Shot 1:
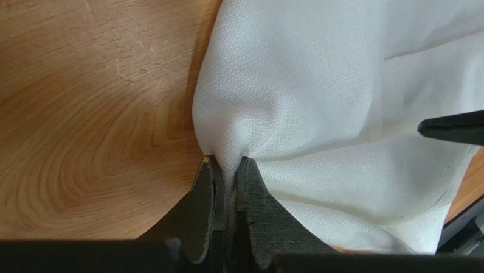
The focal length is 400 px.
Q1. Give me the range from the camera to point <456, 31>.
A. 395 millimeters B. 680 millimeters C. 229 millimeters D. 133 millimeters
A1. C

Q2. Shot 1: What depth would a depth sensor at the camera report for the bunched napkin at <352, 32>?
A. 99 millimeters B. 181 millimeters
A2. B

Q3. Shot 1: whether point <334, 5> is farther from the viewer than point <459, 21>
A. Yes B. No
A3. B

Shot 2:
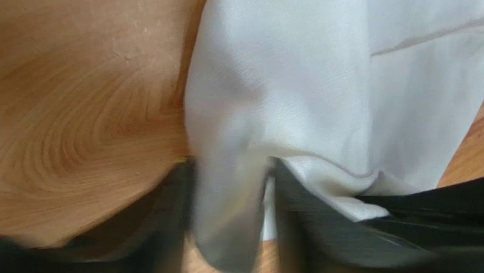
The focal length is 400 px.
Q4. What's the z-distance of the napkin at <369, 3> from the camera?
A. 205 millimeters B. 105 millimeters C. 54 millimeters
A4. A

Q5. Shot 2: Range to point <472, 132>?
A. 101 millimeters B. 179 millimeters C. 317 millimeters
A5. C

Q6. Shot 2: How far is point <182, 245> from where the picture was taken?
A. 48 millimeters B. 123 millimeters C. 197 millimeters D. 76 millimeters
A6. B

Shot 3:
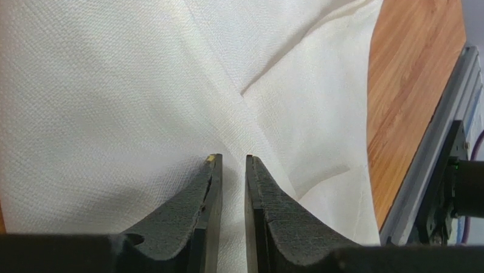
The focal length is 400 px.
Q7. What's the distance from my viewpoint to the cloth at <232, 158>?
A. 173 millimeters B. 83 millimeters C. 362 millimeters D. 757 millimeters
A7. A

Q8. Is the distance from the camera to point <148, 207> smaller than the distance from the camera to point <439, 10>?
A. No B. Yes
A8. B

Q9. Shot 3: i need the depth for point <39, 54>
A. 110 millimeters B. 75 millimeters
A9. A

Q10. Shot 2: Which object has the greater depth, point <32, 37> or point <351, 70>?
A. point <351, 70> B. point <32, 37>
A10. A

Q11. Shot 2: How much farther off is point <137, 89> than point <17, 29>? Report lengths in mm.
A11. 30 millimeters

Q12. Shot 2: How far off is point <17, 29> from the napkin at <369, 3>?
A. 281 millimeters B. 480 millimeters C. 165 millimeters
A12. C

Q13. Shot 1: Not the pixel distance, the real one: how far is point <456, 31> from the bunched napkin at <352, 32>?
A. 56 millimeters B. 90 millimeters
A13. B

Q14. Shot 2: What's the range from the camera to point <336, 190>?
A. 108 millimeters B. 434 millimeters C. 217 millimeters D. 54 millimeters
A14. C

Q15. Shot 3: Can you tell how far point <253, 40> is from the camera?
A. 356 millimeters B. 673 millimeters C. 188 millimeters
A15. C

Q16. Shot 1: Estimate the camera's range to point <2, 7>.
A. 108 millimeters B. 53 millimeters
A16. A

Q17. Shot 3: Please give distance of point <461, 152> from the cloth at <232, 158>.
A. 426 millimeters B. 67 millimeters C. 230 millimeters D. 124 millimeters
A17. A

